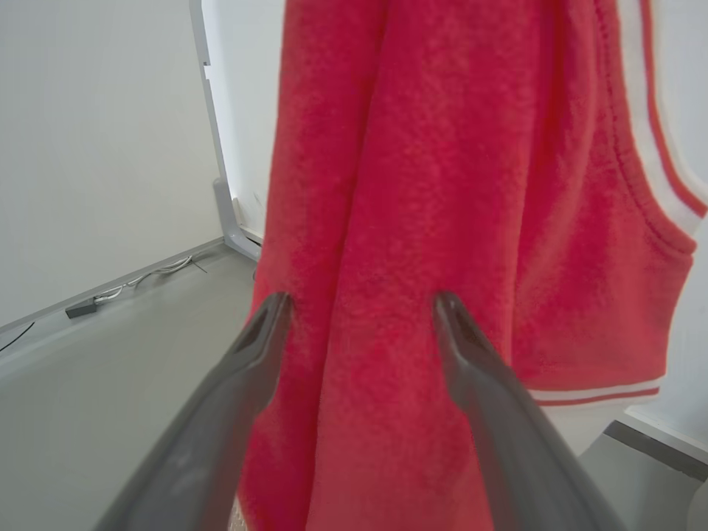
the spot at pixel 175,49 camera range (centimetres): 81.8
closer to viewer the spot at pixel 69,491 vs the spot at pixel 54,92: spot at pixel 69,491
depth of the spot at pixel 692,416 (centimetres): 47.6
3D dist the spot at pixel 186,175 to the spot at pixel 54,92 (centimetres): 28.8
